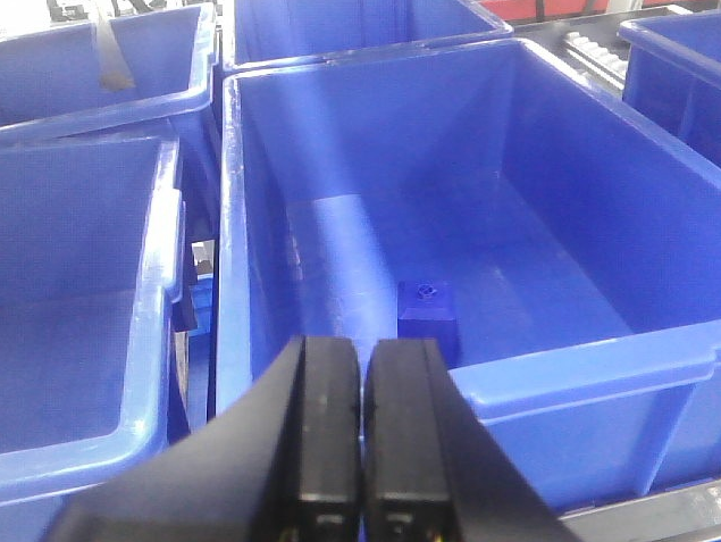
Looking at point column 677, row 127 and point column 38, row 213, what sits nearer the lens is point column 38, row 213.
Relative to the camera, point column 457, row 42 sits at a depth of 0.63m.
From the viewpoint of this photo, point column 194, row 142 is 0.53m away.
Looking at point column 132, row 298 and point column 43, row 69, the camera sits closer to point column 132, row 298.
